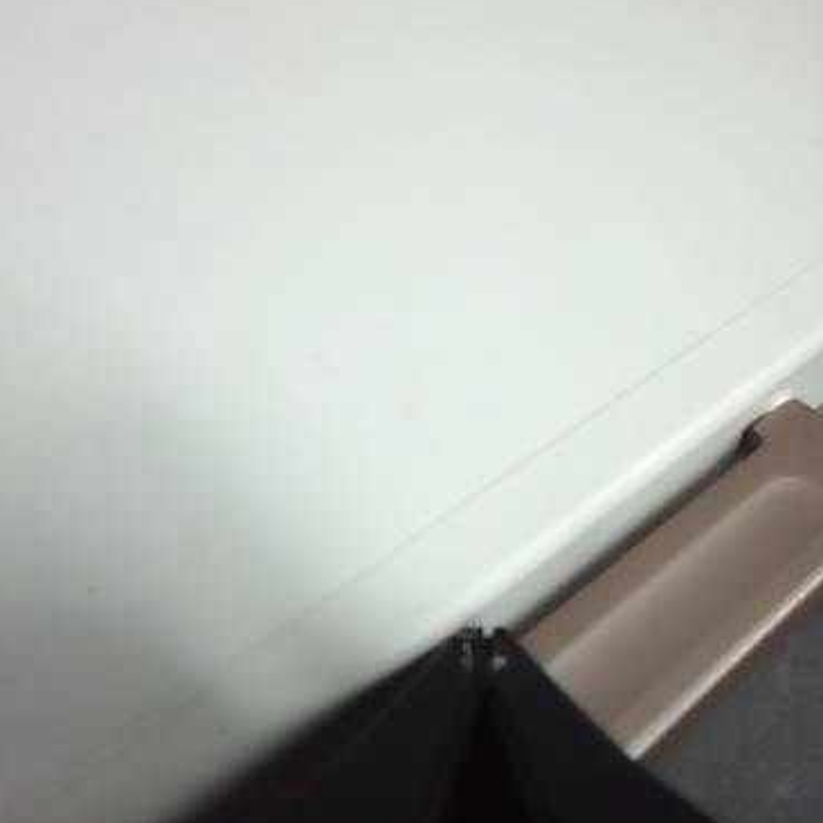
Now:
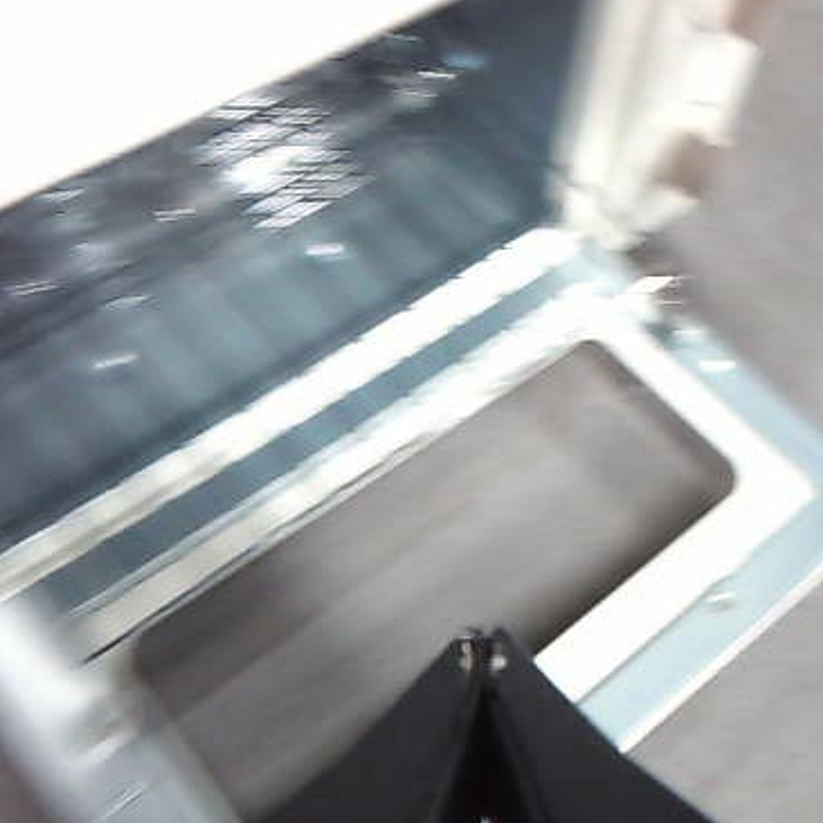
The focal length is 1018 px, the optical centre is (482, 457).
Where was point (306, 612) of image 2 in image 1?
out of view
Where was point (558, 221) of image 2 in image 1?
hidden
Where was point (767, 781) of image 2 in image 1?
out of view
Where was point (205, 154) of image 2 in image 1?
hidden
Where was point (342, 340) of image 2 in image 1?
hidden
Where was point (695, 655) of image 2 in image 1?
out of view
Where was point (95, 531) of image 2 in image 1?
out of view
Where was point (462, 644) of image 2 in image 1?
on the gripper
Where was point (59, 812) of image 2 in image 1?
out of view
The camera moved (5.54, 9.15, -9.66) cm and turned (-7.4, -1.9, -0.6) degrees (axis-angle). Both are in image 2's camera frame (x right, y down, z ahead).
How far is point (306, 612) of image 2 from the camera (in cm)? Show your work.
Same point in image 1: out of view, so can't triangulate
Estimated depth ≈ 38.4 cm
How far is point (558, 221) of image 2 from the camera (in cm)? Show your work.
Same point in image 1: hidden, so can't triangulate
Estimated depth ≈ 43.2 cm
